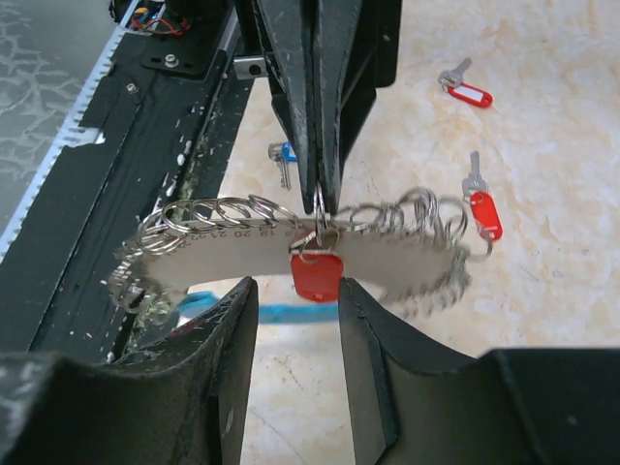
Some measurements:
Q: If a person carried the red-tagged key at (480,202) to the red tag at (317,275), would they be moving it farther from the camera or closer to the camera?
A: closer
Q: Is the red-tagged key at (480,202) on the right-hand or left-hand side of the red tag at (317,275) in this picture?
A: right
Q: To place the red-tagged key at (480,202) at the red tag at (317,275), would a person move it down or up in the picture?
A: down
